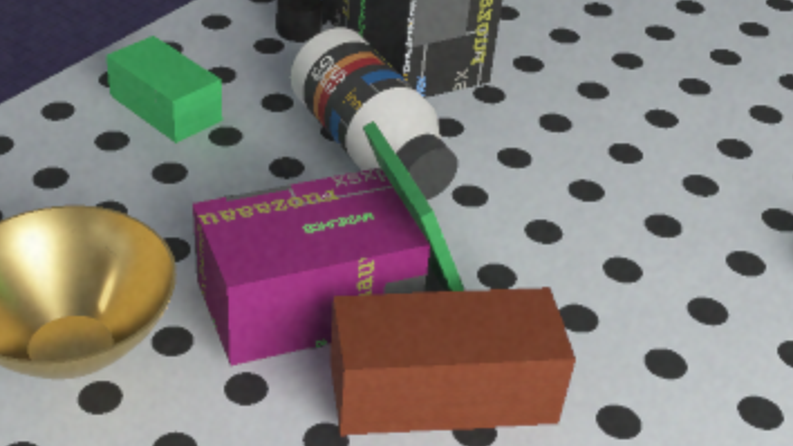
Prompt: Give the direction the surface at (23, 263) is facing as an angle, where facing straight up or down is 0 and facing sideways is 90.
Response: 54°

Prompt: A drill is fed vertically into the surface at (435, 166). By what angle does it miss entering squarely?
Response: 90°

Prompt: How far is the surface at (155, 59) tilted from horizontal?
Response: 0°

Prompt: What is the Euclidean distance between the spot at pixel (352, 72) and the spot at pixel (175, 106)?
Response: 9 cm

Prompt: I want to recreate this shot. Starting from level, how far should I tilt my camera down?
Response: 39°

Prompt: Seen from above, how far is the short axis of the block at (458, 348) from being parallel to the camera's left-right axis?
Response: 78°

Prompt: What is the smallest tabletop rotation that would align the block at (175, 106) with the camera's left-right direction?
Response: 44°

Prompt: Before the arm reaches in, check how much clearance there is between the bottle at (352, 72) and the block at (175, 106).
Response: 4 cm

